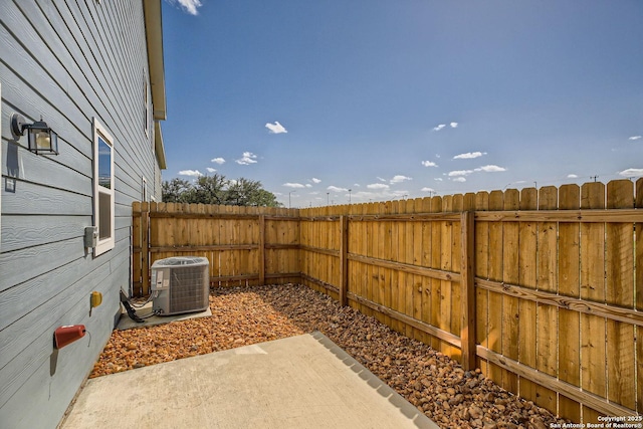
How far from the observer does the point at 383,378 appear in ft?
9.34

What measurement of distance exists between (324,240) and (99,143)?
3847 millimetres

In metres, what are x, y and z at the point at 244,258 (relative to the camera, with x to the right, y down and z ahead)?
(-1.72, 0.99, 6.32)

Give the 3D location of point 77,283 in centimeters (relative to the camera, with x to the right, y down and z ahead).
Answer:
(-199, 57, 230)

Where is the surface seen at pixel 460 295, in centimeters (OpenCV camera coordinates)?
(147, 86, 298)

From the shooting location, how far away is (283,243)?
6590 millimetres

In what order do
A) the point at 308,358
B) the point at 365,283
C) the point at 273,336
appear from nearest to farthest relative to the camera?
the point at 308,358, the point at 273,336, the point at 365,283

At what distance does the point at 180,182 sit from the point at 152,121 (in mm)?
18126

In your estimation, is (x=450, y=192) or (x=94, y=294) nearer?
(x=94, y=294)

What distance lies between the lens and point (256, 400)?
2.39 meters

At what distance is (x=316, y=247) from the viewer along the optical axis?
19.5 feet

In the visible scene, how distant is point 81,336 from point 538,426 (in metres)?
3.39

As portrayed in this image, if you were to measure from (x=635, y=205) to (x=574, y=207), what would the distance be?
33cm

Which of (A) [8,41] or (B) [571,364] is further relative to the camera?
(B) [571,364]

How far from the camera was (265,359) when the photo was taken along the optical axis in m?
3.11

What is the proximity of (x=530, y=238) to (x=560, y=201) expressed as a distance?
1.23 feet

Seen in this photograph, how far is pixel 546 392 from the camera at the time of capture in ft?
7.58

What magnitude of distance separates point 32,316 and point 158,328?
8.72 ft

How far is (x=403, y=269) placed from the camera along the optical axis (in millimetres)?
3768

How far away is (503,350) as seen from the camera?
2623 millimetres

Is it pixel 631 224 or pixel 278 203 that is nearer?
pixel 631 224

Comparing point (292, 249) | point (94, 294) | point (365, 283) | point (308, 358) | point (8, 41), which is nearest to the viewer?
point (8, 41)

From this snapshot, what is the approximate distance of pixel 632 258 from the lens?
1.87 meters
